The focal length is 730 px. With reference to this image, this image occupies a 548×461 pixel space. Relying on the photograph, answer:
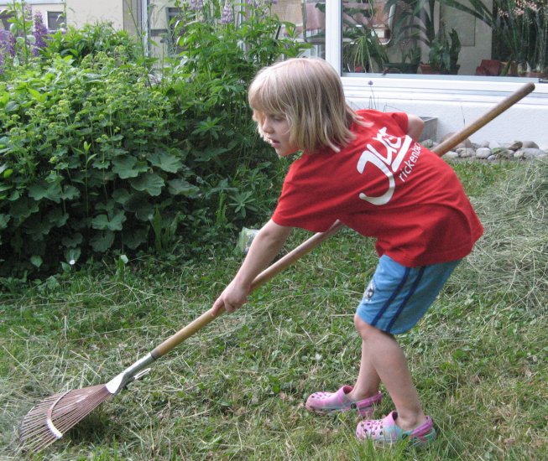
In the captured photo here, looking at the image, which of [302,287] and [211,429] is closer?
[211,429]

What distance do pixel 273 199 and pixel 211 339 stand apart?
1595 mm

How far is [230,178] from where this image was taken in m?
4.94

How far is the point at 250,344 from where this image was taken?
338 cm

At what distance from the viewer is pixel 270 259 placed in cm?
247

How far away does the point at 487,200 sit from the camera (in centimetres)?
453

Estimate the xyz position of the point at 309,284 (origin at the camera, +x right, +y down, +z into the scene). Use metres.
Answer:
(0.19, 0.29, 3.94)

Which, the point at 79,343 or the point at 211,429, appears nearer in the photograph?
the point at 211,429

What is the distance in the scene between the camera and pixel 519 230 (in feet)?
13.3

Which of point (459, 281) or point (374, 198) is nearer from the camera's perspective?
point (374, 198)

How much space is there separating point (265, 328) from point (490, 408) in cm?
116

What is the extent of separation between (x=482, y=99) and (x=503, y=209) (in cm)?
241

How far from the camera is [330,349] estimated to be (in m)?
3.29

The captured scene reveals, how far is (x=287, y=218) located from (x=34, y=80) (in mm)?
2591

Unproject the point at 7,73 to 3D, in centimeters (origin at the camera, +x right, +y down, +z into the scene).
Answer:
(-185, -109, 510)

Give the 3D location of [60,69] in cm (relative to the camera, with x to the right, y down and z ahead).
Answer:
(-130, -98, 447)

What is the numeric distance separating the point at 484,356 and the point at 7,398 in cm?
201

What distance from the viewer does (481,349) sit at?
125 inches

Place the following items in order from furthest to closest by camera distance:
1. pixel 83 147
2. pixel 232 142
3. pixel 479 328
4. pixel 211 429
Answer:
1. pixel 232 142
2. pixel 83 147
3. pixel 479 328
4. pixel 211 429

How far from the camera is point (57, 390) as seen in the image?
10.3ft

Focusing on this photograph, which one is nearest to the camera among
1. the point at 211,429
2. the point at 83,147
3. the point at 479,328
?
the point at 211,429

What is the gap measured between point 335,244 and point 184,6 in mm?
2052

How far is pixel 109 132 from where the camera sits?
4.25m
